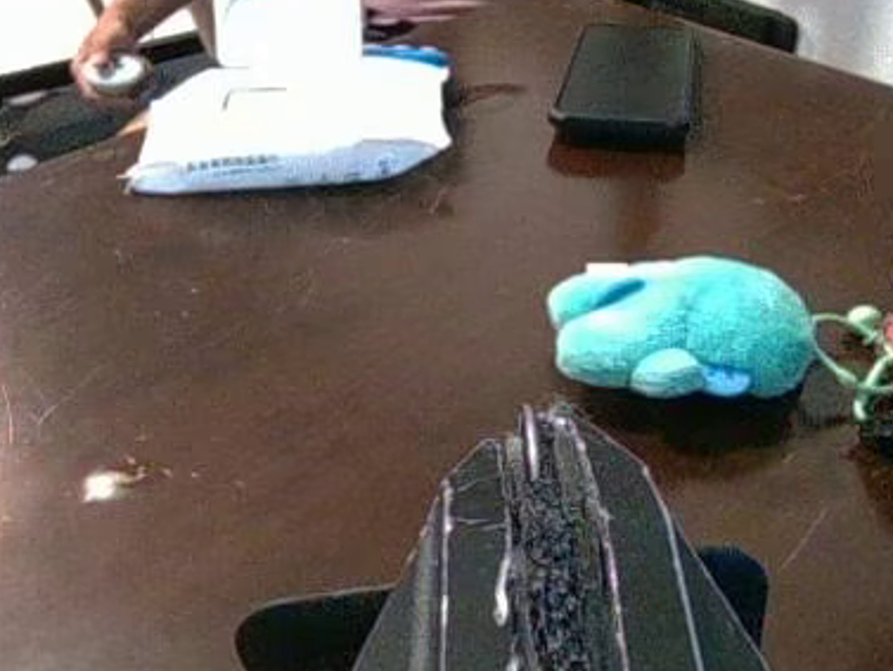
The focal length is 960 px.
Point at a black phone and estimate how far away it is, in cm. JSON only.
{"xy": [626, 93], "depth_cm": 53.9}
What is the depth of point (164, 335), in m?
0.406
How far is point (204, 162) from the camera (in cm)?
48.8
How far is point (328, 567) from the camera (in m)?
0.306
